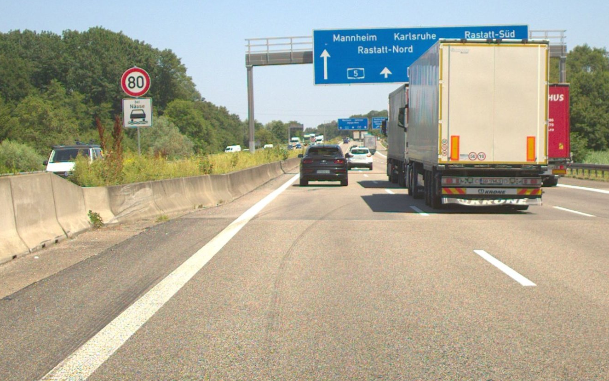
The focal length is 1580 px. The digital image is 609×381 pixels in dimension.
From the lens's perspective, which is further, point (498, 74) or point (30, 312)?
point (498, 74)

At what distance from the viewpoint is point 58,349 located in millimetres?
12145

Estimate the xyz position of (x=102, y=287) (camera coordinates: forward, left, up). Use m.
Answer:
(17.47, 2.22, -1.07)

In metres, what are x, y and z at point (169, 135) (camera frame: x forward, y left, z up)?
(40.09, 3.43, 1.40)

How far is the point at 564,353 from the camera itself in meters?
11.9

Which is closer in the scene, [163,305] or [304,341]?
[304,341]

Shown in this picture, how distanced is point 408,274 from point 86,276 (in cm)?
387

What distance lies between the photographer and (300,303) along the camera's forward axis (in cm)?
1567

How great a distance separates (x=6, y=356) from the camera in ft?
38.4

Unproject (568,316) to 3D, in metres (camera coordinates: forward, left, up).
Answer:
(14.52, -2.44, -1.15)

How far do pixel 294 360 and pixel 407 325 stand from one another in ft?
8.27

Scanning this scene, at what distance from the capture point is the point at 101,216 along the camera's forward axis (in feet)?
98.7

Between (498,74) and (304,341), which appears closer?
(304,341)

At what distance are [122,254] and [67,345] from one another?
412 inches

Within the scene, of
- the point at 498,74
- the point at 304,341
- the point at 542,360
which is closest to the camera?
the point at 542,360

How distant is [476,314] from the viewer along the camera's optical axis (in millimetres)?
14646

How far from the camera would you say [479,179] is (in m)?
35.4

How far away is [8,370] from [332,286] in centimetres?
708

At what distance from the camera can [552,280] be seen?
18.3 metres

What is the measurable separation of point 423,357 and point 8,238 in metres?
11.4

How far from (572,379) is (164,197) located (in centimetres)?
2553

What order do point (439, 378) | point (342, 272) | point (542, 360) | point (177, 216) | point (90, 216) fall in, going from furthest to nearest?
point (177, 216)
point (90, 216)
point (342, 272)
point (542, 360)
point (439, 378)

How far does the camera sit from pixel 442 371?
10.9m
